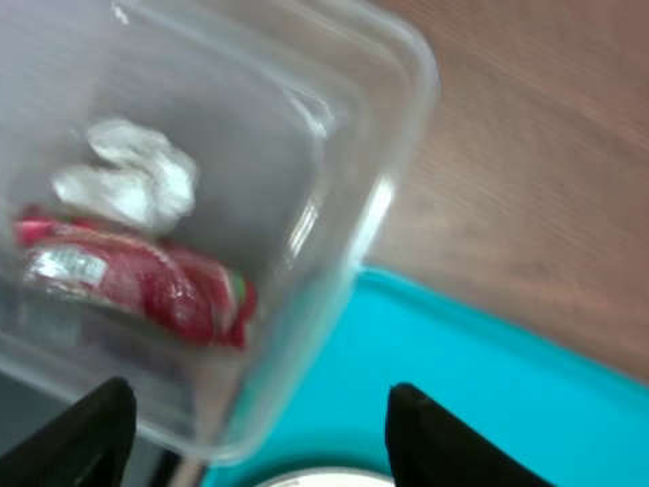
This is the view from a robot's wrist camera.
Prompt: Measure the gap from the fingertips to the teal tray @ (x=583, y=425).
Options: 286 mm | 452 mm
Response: 286 mm

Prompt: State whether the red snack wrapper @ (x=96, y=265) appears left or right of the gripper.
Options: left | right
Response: left

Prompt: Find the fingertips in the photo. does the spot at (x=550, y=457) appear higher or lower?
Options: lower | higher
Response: lower

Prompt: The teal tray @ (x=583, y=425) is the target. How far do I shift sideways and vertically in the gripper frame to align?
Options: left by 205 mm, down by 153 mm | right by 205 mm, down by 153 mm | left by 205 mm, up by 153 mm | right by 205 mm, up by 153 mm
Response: right by 205 mm, down by 153 mm

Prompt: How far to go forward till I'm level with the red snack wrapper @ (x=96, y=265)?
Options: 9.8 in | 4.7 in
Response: 4.7 in

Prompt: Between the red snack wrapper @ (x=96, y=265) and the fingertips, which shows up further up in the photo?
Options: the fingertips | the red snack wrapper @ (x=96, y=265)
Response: the red snack wrapper @ (x=96, y=265)

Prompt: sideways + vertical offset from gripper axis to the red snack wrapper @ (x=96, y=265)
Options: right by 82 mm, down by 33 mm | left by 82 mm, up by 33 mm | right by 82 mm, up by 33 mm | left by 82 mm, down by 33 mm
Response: left by 82 mm, down by 33 mm

